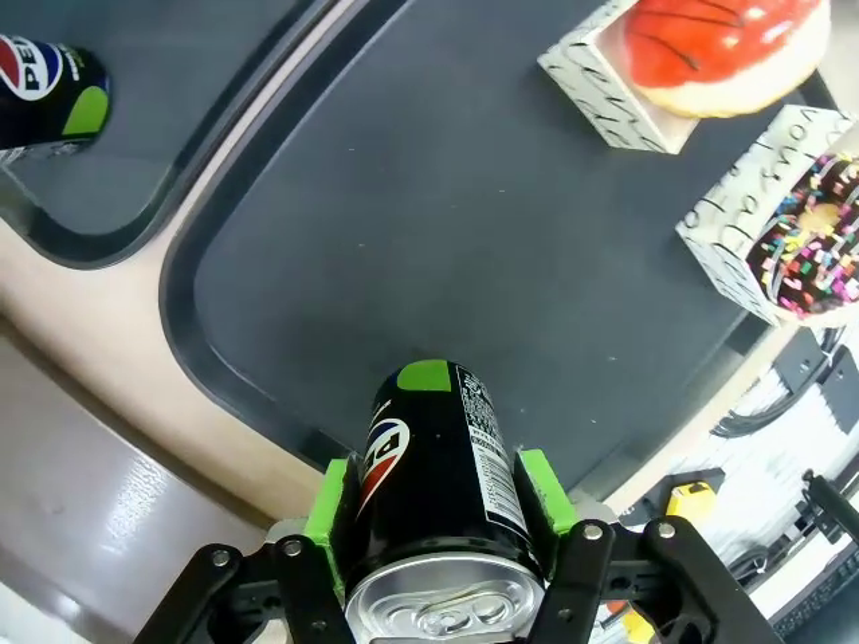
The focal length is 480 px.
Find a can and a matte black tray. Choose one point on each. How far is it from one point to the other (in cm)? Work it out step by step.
Can: at (446, 569), depth ≈ 9.3 cm
Matte black tray: at (424, 204), depth ≈ 20.2 cm
Difference in the image plane ≈ 10.8 cm
Depth difference = 20.2 − 9.3 = 10.9 cm
Distance = √(difference in the image plane² + depth difference²) = √(10.8² + 10.9²) = 15.3 cm
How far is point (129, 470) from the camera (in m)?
0.240
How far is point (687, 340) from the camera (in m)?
0.248
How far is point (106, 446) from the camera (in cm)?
23.2
